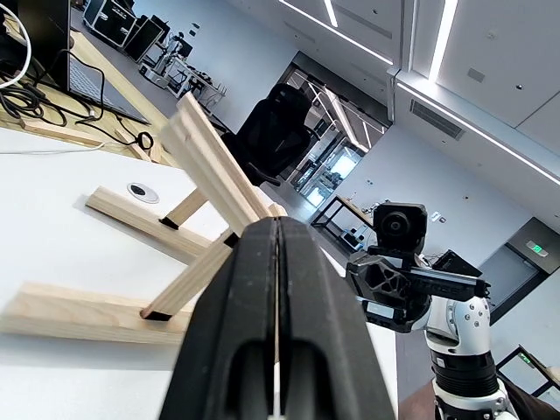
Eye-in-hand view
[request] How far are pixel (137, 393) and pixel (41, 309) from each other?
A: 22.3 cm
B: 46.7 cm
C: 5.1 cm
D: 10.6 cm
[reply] D
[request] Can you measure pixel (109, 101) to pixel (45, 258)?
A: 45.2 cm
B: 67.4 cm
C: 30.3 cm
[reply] B
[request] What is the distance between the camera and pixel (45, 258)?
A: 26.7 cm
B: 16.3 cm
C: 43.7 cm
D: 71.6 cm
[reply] A
